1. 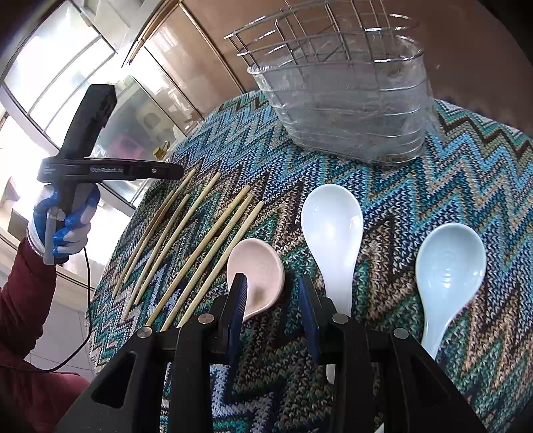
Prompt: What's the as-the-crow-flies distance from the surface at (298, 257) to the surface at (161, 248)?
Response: 17.1 cm.

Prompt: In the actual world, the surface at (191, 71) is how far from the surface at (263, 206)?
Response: 42.0 cm.

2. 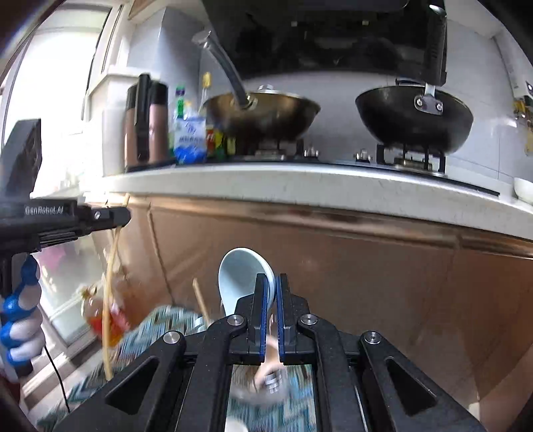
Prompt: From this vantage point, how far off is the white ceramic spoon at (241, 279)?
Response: 14.6 cm.

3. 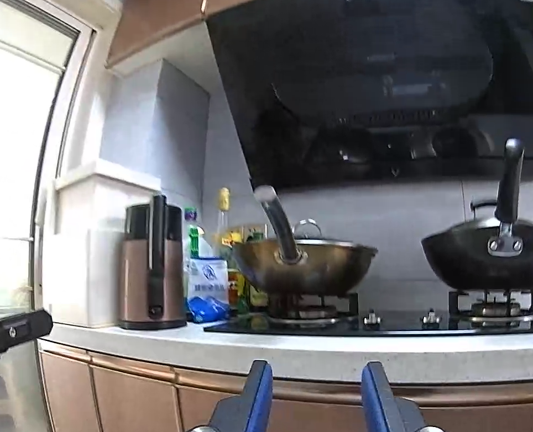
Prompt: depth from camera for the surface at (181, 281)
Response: 70.3 cm.

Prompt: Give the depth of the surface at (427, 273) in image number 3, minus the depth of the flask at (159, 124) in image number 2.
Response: 45.2 cm.

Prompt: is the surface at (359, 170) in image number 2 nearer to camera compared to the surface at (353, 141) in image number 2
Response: Yes.

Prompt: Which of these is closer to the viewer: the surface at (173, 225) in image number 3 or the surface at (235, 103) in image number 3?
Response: The surface at (173, 225) in image number 3.

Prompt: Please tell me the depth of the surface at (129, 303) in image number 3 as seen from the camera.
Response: 64.5 cm.

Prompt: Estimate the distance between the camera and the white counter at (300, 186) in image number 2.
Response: 24.9 cm.

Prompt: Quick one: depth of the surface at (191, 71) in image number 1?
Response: 35.0 cm.

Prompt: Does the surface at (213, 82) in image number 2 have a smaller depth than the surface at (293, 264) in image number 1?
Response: No.

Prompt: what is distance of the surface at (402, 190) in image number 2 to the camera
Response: 20.2 cm.

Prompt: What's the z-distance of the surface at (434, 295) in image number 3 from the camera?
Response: 87.5 cm.

